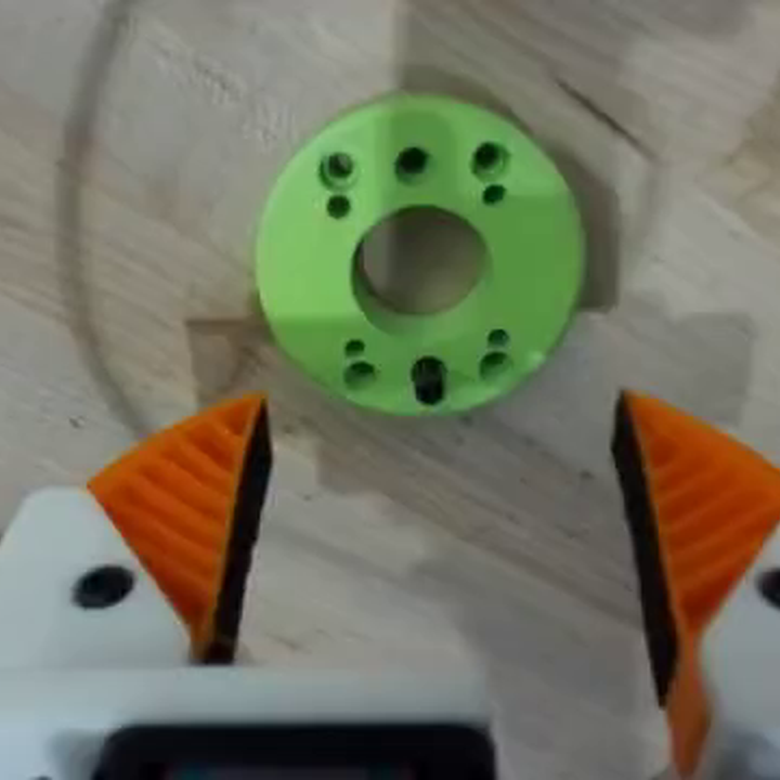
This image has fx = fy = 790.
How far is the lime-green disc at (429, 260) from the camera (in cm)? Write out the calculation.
Real size ≈ 8.6 cm
Edge pixels: (275, 184), (564, 328)
Apparent size = sqrt((564 - 275)^2 + (328 - 184)^2) = 323 px
Distance from the camera = focal length * real size / apparent size = 790 * 8.6 / 323 = 21.0 cm
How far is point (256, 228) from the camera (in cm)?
22.4
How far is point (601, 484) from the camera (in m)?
0.27
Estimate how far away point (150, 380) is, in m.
0.24
